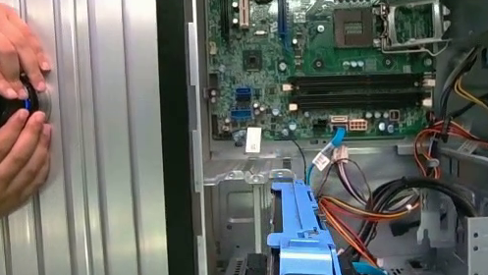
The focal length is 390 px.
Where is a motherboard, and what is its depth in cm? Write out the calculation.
Location: (321, 26)
Opposite edges: (207, 27), (436, 23)
Apparent size = √((436 - 207)² + (27 - 23)²) = 229 px
Physical size ≈ 24.5 cm
Depth = focal length × physical size / apparent size = 390 × 24.5 / 229 = 41.7 cm
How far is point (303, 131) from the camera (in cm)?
42.7
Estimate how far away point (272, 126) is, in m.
0.426
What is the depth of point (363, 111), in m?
0.423
